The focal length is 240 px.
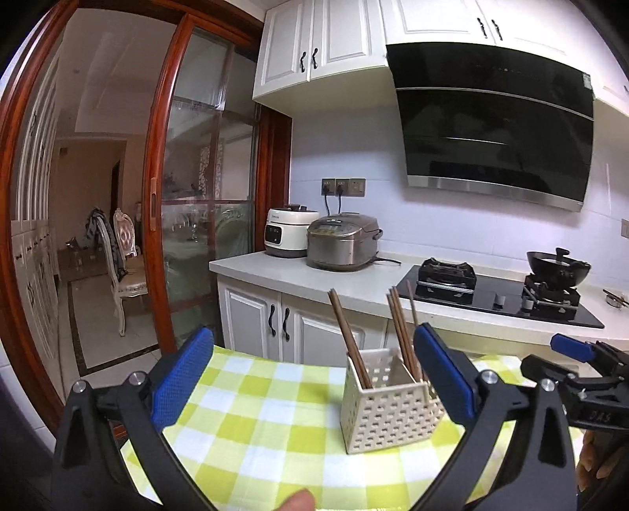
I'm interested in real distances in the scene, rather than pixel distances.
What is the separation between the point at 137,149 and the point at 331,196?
13.603 feet

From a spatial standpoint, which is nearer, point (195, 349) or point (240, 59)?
point (195, 349)

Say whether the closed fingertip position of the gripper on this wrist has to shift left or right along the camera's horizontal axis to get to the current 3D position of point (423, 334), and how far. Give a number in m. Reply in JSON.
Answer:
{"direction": "right", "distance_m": 0.052}

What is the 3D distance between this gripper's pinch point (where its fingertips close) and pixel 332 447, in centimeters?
29.1

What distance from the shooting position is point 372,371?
1.033 feet

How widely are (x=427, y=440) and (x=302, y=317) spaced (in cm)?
58.5

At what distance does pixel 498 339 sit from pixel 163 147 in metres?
1.357

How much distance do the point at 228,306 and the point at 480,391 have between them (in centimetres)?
108.4

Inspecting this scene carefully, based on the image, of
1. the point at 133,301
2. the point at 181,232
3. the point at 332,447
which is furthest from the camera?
the point at 133,301

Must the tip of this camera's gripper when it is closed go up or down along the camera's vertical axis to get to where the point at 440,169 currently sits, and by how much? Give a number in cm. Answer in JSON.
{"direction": "up", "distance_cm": 41.3}

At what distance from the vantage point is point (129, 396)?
56 millimetres

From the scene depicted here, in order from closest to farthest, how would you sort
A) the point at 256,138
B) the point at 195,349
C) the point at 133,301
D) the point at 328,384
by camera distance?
1. the point at 195,349
2. the point at 328,384
3. the point at 256,138
4. the point at 133,301

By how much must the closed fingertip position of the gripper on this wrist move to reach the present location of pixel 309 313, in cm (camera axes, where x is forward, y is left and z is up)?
(65.8, 1.2, -14.5)

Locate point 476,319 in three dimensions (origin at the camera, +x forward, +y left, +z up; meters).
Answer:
(0.501, -0.412, -0.153)

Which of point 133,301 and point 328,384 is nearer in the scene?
point 328,384

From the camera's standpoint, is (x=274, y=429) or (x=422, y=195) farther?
(x=422, y=195)

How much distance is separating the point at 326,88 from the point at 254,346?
4.015 ft

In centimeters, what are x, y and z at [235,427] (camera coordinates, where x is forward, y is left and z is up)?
(30.5, 12.5, -27.1)

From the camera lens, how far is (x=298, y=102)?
110.9 centimetres

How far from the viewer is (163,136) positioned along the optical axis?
2.608 feet

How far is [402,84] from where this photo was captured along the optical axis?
0.711 meters

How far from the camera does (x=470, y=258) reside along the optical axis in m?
0.974

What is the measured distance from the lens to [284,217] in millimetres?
1106

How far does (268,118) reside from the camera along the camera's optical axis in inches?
51.16

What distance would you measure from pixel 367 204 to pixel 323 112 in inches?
24.28

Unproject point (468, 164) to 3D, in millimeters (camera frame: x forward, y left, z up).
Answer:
(793, -634, 386)

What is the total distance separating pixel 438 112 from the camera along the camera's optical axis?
71.7 centimetres
